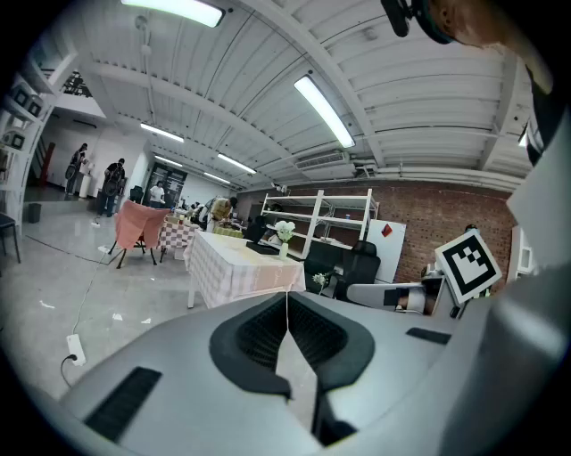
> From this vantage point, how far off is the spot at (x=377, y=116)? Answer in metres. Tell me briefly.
About 1.35 m.
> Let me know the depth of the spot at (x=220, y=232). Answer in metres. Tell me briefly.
It's 2.58 m away.
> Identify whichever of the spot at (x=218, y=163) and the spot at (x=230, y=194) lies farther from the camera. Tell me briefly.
It's the spot at (x=230, y=194).
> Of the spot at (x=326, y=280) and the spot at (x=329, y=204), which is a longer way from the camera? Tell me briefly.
The spot at (x=329, y=204) is deeper.
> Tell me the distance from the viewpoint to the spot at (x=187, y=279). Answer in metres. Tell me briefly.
Maybe 1.55 m.
